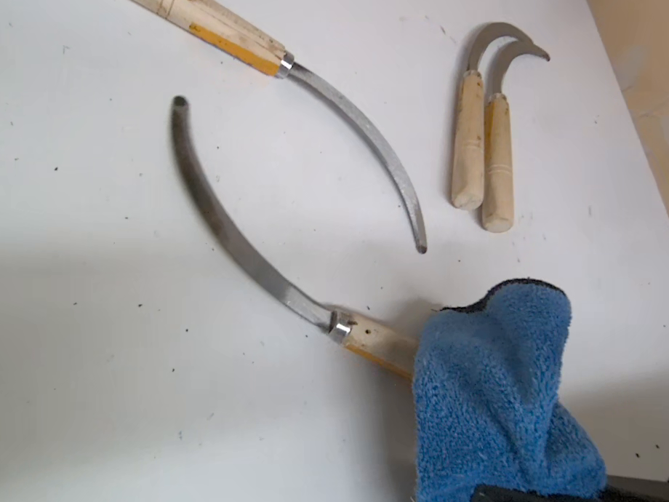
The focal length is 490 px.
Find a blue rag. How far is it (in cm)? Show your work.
Location: (499, 433)
Opposite edges: (417, 467), (583, 430)
Span in the image = sqrt((583 - 417)^2 + (467 - 430)^2) = 170 px
Physical span: about 8.1 cm
Depth = focal length * physical span / span in the image = 490 * 8.1 / 170 = 23.3 cm
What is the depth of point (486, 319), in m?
0.277
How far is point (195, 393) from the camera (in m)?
0.251
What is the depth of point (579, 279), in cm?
44.9
